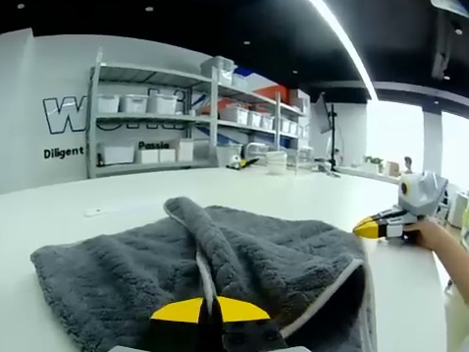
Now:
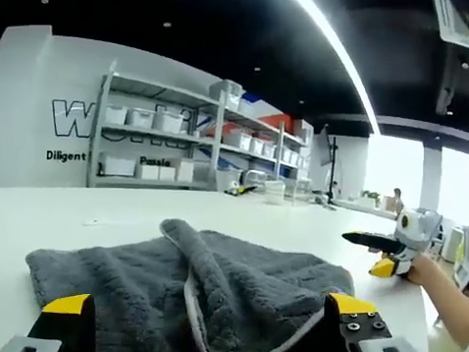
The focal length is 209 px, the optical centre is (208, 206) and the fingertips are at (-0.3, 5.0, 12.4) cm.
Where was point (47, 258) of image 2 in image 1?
[51, 254]
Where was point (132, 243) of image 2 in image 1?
[137, 227]
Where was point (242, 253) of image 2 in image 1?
[250, 224]
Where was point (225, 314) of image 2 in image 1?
[235, 291]
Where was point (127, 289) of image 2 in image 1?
[133, 274]
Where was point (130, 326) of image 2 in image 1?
[140, 313]
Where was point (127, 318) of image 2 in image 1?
[136, 304]
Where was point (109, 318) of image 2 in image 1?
[119, 306]
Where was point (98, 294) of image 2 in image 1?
[106, 283]
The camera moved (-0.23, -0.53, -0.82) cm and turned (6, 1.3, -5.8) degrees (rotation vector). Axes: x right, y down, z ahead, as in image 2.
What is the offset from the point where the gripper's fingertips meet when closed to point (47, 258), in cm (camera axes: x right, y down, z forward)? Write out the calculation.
Same point in image 1: (51, 254)
Lens distortion: too large to triangulate
Depth by eye ≈ 19.0 cm
Right of the camera ≈ -19.4 cm
Down from the camera ≈ 6.1 cm
From the fingertips = (right, down, depth) - fingertips = (-19.4, 6.1, 19.0) - (-0.3, 5.0, 12.4) = (-19.1, 1.1, 6.6) cm
Between the fingers? no
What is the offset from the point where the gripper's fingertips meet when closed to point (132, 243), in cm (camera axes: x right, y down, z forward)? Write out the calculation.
Same point in image 1: (137, 227)
Lens distortion: small
Corrected for the turn = (137, 227) rotated by (-6, -1.3, 5.8) degrees = (128, 242)
Disparity in x = 128 - 132 = -4 px, too small to triangulate
Depth by eye ≈ 33.4 cm
Right of the camera ≈ -12.8 cm
Down from the camera ≈ 6.2 cm
From the fingertips = (right, down, depth) - fingertips = (-12.8, 6.2, 33.4) - (-0.3, 5.0, 12.4) = (-12.5, 1.2, 21.0) cm
Between the fingers? no
